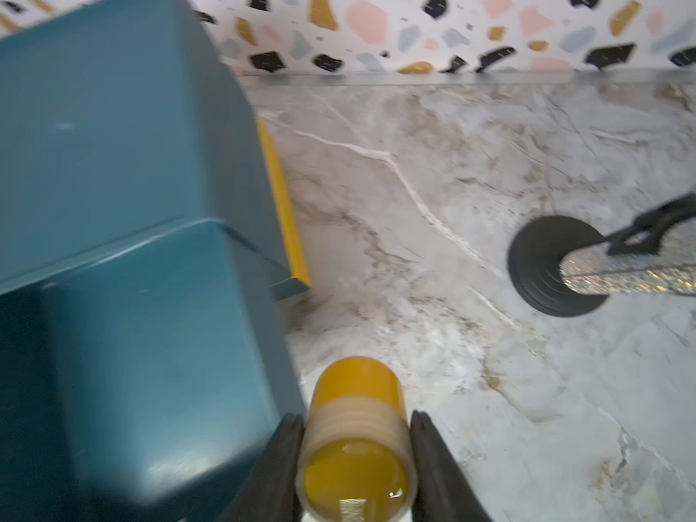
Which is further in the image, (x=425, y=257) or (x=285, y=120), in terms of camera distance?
(x=285, y=120)

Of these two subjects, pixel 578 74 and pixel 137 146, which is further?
pixel 578 74

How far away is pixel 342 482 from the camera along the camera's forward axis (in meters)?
0.075

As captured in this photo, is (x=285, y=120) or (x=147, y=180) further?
(x=285, y=120)

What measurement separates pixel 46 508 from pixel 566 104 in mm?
638

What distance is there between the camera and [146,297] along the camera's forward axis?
24.7cm

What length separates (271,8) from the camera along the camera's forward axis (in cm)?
41.3

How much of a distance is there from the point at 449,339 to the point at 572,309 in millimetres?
137

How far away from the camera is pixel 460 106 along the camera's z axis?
1.382 feet

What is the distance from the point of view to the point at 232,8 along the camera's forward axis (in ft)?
1.378

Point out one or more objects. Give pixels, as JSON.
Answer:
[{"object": "tiny orange paint can", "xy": [354, 391]}]

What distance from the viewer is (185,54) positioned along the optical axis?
0.688 feet

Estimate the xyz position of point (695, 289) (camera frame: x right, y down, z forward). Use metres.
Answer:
(0.185, 0.014, 0.154)

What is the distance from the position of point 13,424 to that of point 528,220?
49.8cm

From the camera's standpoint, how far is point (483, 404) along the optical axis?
327 millimetres

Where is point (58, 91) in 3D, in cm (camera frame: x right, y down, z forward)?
(-19.8, -10.8, 21.1)

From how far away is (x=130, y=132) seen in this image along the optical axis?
7.60 inches

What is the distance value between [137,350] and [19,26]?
584mm
